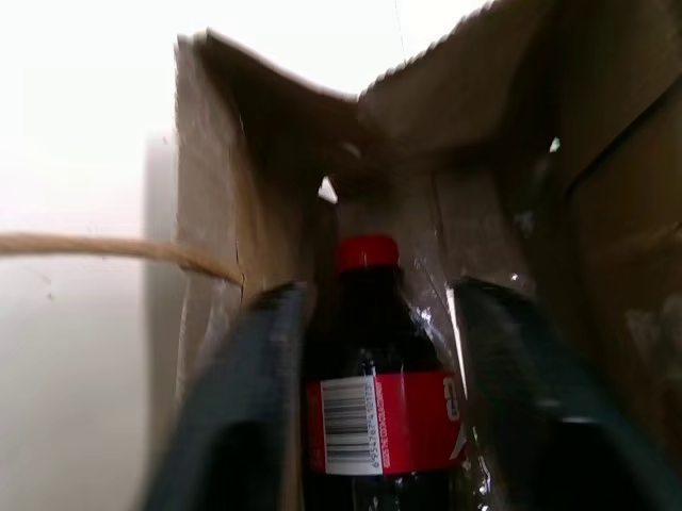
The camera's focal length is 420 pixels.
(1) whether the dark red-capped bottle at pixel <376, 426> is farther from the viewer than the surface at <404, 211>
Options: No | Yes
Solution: No
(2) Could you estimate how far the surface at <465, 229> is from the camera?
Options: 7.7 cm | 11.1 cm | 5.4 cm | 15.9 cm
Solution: 15.9 cm
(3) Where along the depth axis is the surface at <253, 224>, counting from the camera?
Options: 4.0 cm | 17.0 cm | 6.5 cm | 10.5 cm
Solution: 10.5 cm
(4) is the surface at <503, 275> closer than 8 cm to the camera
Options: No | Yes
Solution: No
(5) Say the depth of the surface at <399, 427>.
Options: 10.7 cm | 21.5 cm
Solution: 10.7 cm
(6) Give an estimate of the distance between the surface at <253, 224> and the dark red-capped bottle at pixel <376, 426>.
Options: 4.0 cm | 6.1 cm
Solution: 6.1 cm
